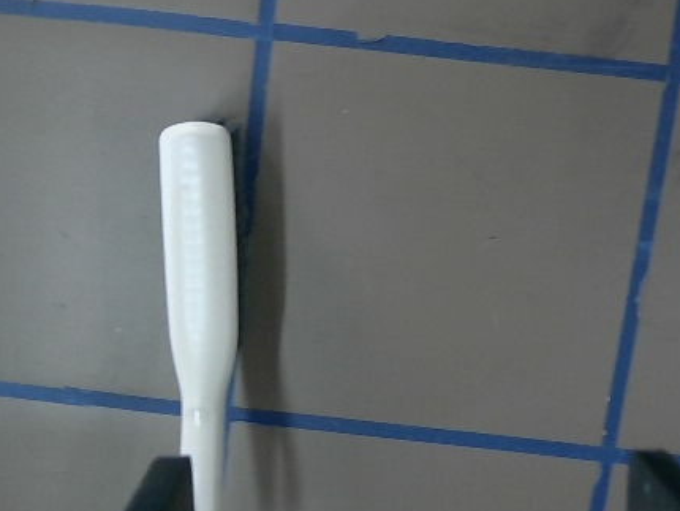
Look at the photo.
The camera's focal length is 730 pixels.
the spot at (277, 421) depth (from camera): 18.7 in.
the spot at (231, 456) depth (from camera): 18.9 in.
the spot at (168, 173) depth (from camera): 15.5 in.
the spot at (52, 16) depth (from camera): 16.9 in.
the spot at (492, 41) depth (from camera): 16.6 in.
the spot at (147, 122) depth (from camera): 17.3 in.
